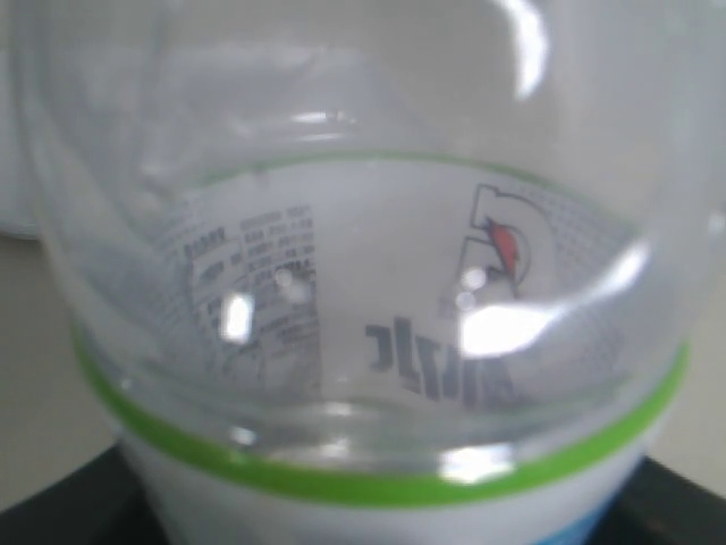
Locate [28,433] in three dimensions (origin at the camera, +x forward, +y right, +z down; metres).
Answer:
(0.199, -0.117, 0.066)

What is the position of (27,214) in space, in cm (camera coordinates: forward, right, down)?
(27.7, -16.4, -1.6)

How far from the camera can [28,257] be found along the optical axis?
25.7cm

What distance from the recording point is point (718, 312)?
0.995 ft

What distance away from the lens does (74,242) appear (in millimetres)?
267

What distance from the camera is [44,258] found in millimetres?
261

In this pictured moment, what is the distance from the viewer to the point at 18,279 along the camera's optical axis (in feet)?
0.808

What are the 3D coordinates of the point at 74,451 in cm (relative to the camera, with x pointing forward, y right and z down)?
(19.7, -10.0, 7.1)

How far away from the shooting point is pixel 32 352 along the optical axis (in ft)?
0.728

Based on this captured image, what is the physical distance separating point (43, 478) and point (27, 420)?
0.95 inches

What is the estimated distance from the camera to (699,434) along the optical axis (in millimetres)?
243

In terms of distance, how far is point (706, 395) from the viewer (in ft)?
0.852

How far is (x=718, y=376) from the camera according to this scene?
270 mm
